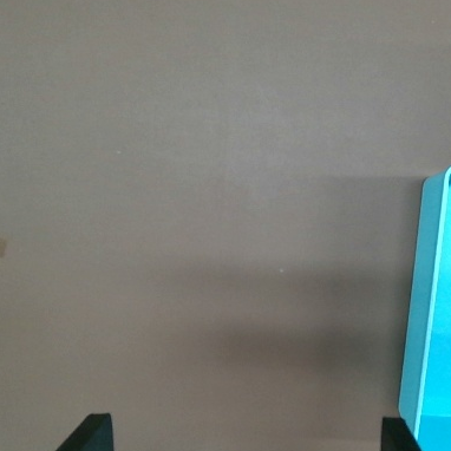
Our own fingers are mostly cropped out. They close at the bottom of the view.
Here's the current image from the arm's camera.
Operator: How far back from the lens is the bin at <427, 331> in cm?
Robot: 47.4
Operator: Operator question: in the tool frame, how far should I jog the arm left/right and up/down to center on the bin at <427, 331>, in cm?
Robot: right by 16.6, down by 4.7
